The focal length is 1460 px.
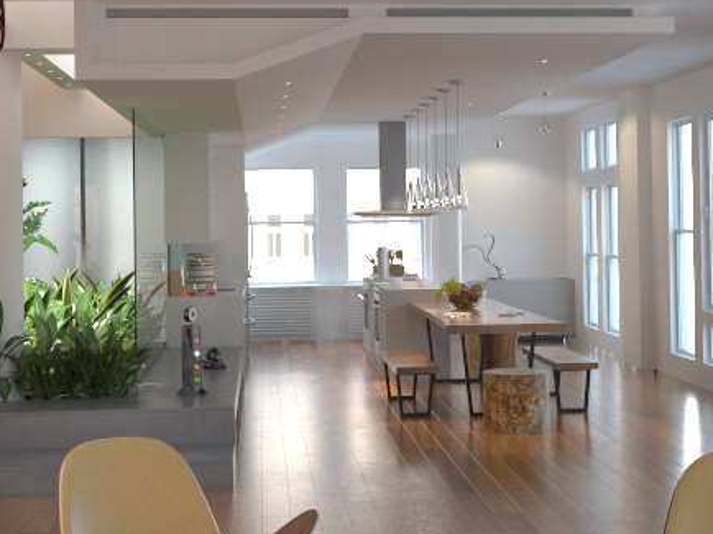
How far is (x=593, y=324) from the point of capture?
16.7 m

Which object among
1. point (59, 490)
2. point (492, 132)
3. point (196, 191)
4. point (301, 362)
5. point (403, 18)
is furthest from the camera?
point (492, 132)

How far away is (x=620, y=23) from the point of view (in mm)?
8301

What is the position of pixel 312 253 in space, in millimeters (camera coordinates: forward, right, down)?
(18257, -539, -169)

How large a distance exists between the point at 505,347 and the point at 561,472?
15.8 ft

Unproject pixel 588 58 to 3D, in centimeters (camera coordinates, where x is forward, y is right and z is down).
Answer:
(963, 155, -139)

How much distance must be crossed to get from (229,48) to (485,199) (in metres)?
9.73

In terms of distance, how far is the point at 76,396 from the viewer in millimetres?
9140

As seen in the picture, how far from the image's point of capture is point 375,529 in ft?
22.8

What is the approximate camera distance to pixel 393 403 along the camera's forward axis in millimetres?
11704

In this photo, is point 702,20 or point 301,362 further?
point 301,362

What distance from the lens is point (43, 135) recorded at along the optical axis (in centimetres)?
1345

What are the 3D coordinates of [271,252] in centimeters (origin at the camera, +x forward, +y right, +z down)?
(1823, -105, -19)

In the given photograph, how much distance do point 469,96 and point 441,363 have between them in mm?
2538

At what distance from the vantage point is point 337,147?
18140 millimetres

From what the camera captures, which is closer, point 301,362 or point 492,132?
point 301,362

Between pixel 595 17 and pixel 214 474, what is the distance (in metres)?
3.36

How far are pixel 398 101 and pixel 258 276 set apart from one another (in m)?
5.77

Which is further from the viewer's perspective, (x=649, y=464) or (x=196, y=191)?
(x=196, y=191)

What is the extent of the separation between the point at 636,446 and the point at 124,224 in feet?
19.8

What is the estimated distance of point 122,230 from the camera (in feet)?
44.6

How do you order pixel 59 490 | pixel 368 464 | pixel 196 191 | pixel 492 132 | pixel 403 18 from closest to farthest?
pixel 59 490, pixel 403 18, pixel 368 464, pixel 196 191, pixel 492 132

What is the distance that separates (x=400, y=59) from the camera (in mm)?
9609
